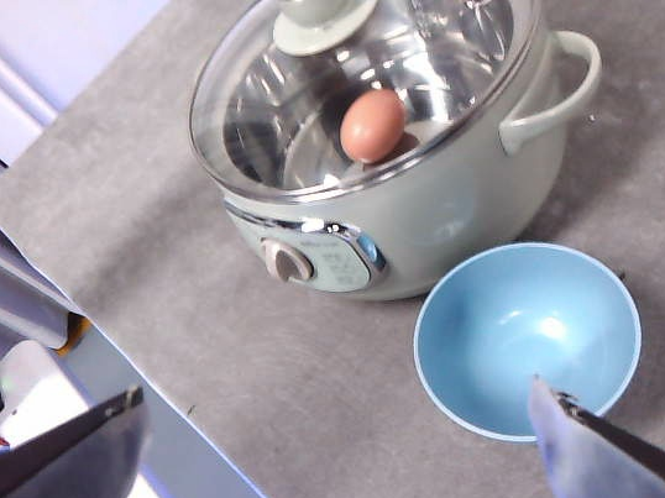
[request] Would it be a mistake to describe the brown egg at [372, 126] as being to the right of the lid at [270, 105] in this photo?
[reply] No.
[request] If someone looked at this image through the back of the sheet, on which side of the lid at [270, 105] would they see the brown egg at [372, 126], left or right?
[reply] Left.
